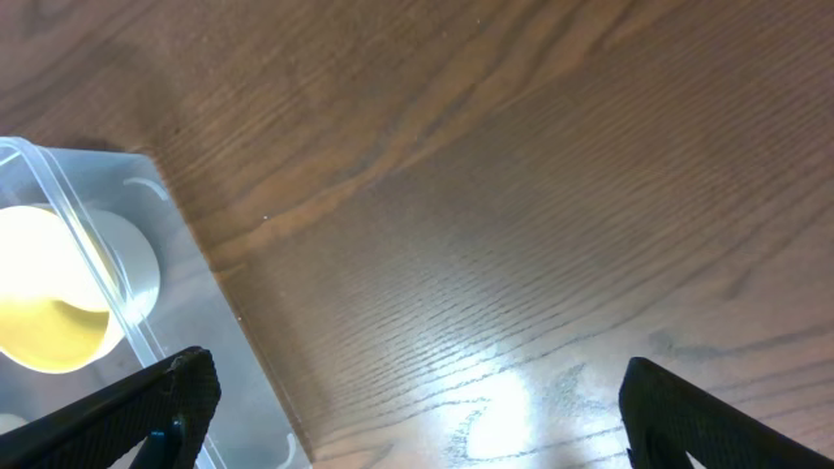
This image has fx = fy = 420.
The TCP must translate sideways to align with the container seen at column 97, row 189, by 20.7 cm to the left.
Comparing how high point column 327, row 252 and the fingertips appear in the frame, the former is higher.
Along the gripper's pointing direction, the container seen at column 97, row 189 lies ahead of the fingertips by 18.6 cm.
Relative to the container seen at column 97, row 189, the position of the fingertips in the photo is lower.
